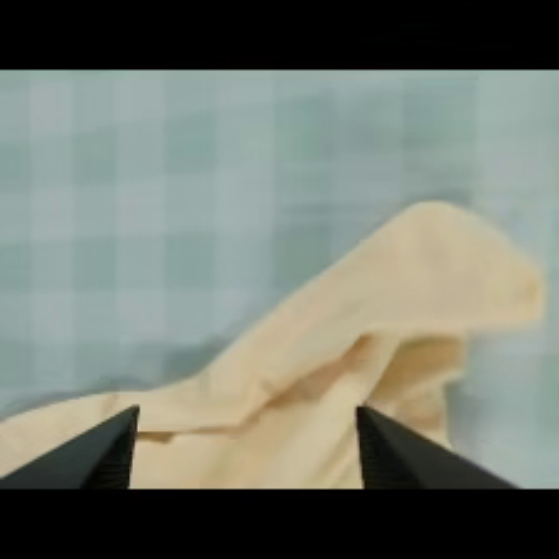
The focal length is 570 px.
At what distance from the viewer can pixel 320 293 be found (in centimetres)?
36.1

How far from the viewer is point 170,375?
41.2cm

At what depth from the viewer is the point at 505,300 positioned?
32.0 centimetres

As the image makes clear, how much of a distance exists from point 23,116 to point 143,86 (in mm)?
111

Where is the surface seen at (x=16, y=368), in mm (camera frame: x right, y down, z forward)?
(-185, 47, 468)

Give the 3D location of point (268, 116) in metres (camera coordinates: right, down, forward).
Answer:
(0.016, -0.125, 0.366)

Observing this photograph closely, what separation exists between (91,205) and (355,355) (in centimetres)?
22.5

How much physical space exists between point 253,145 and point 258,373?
14.8cm

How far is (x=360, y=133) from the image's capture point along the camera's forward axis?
1.127 feet

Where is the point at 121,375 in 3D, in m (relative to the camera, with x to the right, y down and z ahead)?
(-0.091, 0.049, 0.428)

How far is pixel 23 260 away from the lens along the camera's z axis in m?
0.457

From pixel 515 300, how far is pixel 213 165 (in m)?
0.205

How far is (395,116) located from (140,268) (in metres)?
0.199

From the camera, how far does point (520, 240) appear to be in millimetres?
315

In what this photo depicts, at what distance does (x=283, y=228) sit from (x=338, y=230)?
0.036 metres

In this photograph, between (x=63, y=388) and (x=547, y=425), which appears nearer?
(x=547, y=425)

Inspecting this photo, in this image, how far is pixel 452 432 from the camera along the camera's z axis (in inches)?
13.34

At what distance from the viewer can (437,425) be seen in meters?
0.337

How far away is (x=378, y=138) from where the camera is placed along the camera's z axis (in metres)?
0.340

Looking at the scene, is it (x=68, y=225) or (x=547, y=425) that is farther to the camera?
(x=68, y=225)
